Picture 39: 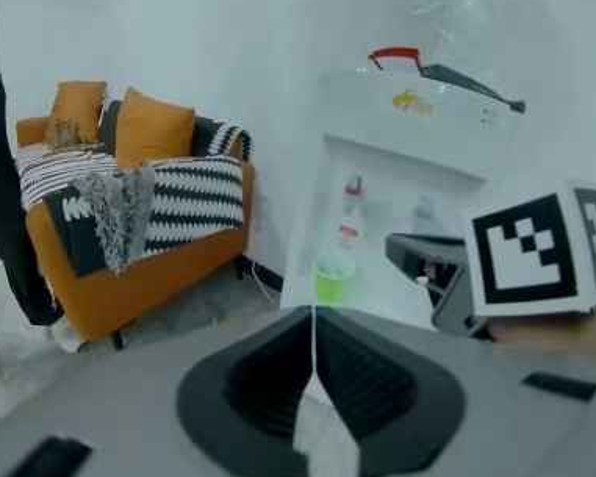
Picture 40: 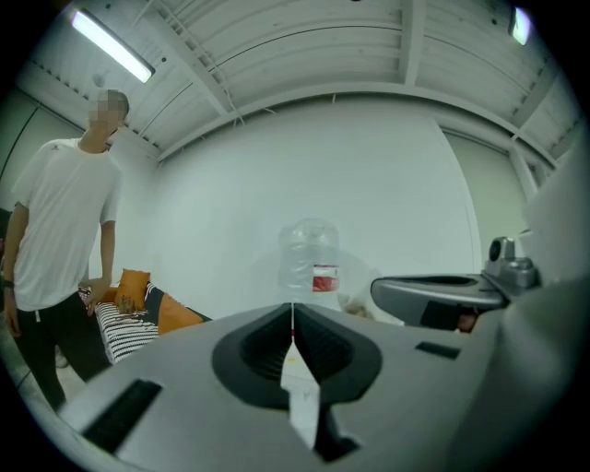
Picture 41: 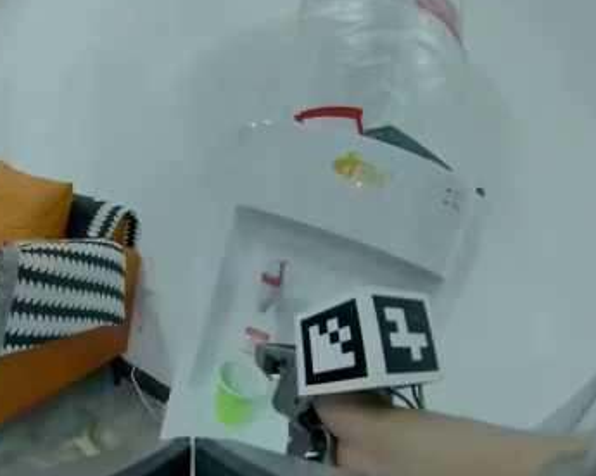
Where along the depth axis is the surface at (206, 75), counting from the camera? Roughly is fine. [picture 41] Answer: 0.65 m
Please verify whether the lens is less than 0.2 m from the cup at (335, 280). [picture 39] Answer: No
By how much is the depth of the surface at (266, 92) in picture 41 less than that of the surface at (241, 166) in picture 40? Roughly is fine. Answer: 0.51 m
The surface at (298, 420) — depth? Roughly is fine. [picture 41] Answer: 0.17 m
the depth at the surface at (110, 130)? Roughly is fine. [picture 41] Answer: 0.70 m
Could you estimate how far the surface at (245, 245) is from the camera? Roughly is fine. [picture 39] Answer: 1.01 m
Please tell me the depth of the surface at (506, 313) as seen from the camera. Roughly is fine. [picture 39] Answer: 0.10 m
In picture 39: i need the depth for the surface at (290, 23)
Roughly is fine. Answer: 0.55 m
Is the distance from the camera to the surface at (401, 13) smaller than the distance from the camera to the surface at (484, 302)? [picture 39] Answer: No
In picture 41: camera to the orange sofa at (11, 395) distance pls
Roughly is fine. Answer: 0.26 m
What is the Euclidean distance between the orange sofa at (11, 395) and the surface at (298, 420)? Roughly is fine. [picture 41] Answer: 0.66 m
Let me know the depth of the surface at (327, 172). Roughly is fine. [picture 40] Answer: 0.88 m
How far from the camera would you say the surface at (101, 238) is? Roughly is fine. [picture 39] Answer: 0.43 m
